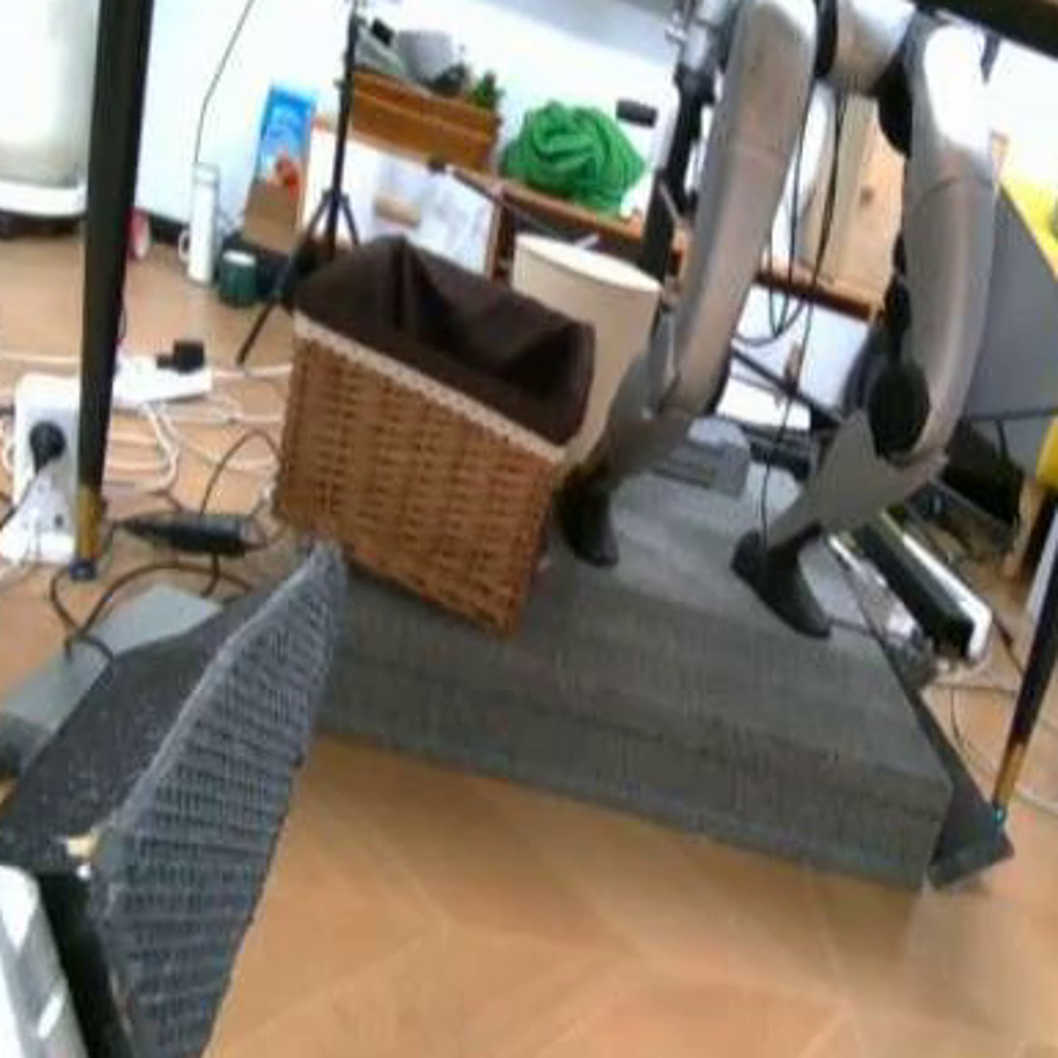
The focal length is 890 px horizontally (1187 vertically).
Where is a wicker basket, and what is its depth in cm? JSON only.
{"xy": [430, 487], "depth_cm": 98.3}
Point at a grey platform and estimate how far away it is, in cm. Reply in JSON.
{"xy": [649, 693], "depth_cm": 101.7}
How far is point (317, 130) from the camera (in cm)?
221.1
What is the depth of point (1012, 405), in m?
2.23
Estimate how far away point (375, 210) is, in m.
2.24
